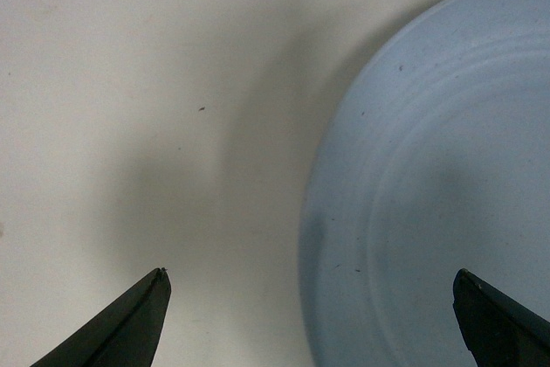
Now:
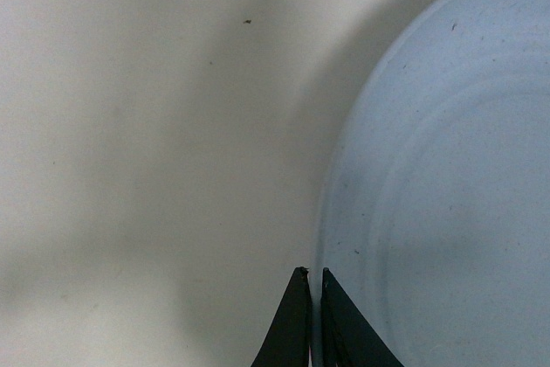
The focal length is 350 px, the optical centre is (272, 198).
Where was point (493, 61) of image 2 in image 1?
[413, 87]
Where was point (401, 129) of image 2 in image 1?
[333, 171]
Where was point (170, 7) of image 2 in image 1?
[133, 120]
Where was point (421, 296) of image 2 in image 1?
[384, 317]
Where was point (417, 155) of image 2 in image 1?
[355, 189]
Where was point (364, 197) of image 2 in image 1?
[311, 238]
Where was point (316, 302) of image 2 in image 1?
on the gripper
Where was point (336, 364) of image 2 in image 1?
on the gripper
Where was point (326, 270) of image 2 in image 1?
on the gripper
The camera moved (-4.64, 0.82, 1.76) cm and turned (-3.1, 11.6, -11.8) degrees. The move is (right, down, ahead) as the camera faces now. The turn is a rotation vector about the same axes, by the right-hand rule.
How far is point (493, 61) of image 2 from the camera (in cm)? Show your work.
Same point in image 1: (413, 87)
Lens distortion: small
Without the rotation = (413, 87) rotated by (3.1, -11.6, 11.8) degrees = (358, 97)
Disparity in x = 358 - 493 = -135 px
Pixels from centre = 358 - 272 = 86 px
Depth = (focal length * move right - pixels from centre * move ahead) / disparity = (350 * (-4.64) - 86 * 1.76) / (-135) = (-1624 - 151.36) / (-135) = -1775.36 / (-135) = 13.2 cm
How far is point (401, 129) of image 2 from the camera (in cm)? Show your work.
Same point in image 1: (333, 171)
Lens distortion: small
Without the rotation = (333, 171) rotated by (3.1, -11.6, 11.8) degrees = (268, 158)
Disparity in x = 268 - 401 = -133 px
Pixels from centre = 268 - 272 = -4 px
Depth = (focal length * move right - pixels from centre * move ahead) / disparity = (350 * (-4.64) - (-4) * 1.76) / (-133) = (-1624 - (-7.04)) / (-133) = -1616.96 / (-133) = 12.2 cm
